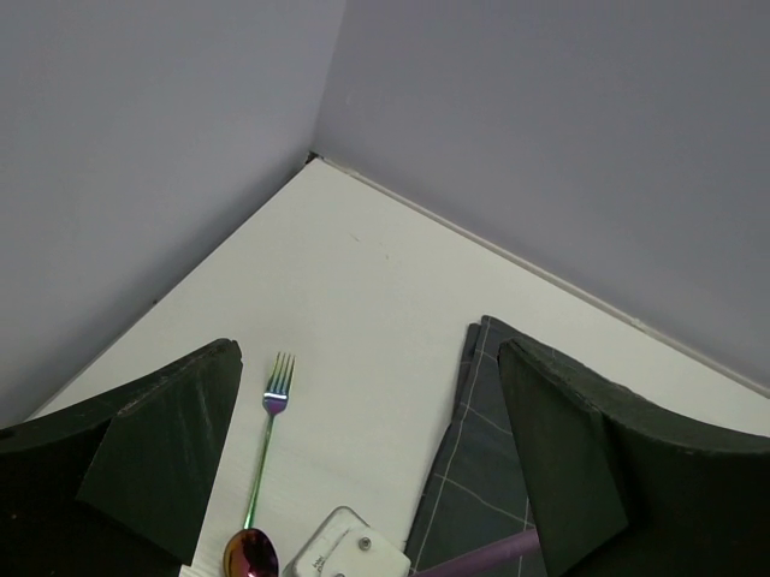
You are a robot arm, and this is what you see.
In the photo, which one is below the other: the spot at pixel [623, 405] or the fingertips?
the spot at pixel [623, 405]

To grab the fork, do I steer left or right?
left

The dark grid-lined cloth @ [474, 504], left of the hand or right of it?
right

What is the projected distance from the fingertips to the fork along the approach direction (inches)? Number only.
5.7

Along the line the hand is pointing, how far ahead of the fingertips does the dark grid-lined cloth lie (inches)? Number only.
1.8

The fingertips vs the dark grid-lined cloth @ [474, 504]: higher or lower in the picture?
higher

